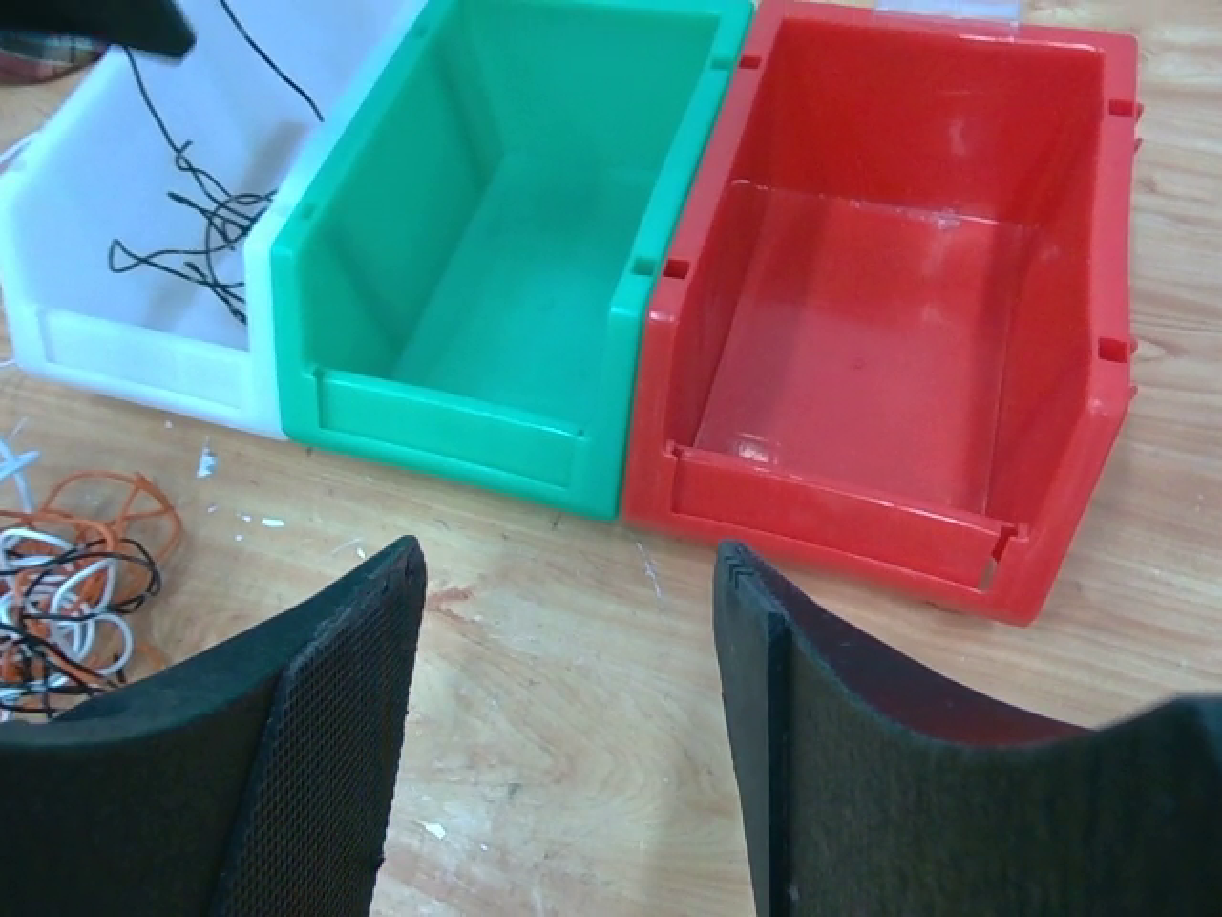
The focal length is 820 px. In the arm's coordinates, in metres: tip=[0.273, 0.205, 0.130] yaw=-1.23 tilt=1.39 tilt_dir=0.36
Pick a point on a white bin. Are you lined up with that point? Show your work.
White bin: pixel (130, 335)
Going straight down, the gripper lands at: (634, 712)
Gap right in the picture ≈ -0.173 m
Gap up in the picture ≈ 0.125 m
Picture right, in the arm's axes = (cos(yaw), sin(yaw)) = (cos(-1.23), sin(-1.23)) = (0.334, -0.942)
Picture up, in the arm's axes = (-sin(yaw), cos(yaw)) = (0.942, 0.334)
Move = gap right × picture right + gap up × picture up = -0.173 × (0.334, -0.942) + 0.125 × (0.942, 0.334) = (0.060, 0.205) m
Goal = tip + move = (0.273, 0.205) + (0.060, 0.205) = (0.333, 0.410) m
Distance to move = √(0.060² + 0.205²) = 0.214 m
Lined up (within 0.02 m)? 0.214 ≥ 0.02, so no
